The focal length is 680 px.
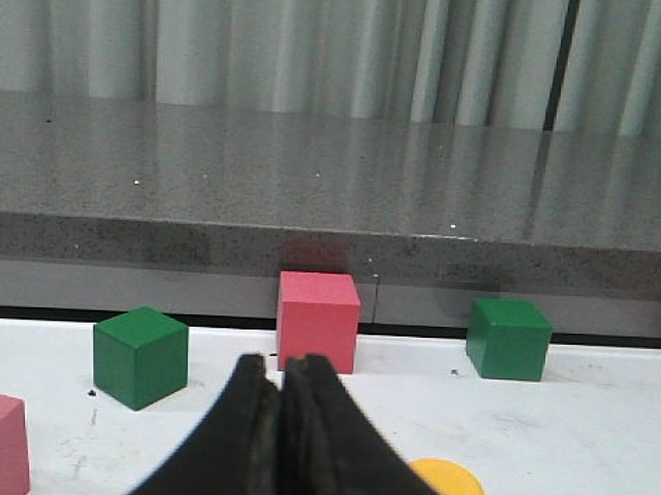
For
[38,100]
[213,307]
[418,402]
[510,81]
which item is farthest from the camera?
[510,81]

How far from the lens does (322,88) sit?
3.924 ft

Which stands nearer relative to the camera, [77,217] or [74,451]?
[74,451]

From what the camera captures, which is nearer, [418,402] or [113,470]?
[113,470]

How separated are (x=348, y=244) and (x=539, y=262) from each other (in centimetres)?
16.2

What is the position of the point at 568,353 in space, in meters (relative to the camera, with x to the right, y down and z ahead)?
(0.204, 0.092, 0.605)

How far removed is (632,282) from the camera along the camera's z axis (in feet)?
1.978

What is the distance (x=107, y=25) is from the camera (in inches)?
43.32

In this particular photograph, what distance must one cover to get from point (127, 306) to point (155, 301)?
0.081 feet

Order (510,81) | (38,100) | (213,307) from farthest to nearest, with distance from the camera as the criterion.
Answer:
(510,81) > (38,100) > (213,307)

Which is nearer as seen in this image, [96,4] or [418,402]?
[418,402]

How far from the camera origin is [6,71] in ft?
3.553

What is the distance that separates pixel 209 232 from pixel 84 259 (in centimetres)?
10.8

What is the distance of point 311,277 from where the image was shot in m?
0.552

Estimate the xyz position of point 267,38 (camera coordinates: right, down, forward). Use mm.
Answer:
(-105, -349, 1135)

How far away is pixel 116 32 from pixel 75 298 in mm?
685

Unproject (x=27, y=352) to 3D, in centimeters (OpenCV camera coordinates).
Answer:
(-23.4, 8.1, 51.5)

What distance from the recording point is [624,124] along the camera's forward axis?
123.0 cm

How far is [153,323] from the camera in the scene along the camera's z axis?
47.5 cm

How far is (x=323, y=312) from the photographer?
0.510 meters

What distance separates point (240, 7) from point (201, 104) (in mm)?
174

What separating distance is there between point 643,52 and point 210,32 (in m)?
0.725

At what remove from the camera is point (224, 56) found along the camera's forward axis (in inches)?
45.56
